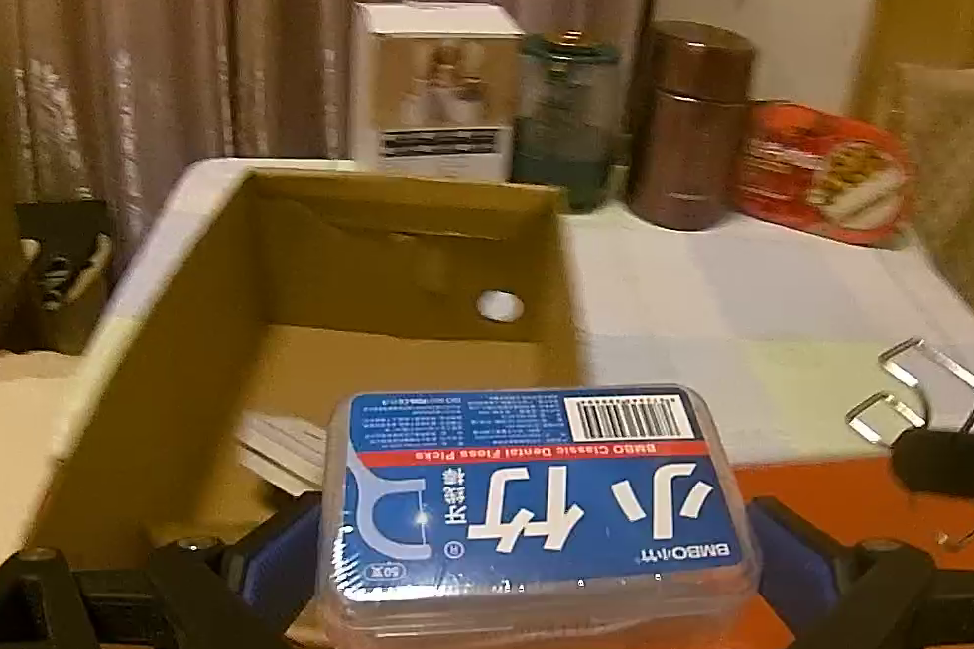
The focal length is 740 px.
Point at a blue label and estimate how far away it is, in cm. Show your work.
Position in the image: (508, 490)
Opposite edges: (344, 498), (719, 482)
Span in the image = sqrt((719 - 344)^2 + (498 - 482)^2) = 375 px
Physical span ≈ 7.2 cm
Depth = focal length * physical span / span in the image = 740 * 7.2 / 375 = 14.2 cm
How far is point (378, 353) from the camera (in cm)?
52.6
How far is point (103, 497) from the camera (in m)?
0.273
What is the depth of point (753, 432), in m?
0.502
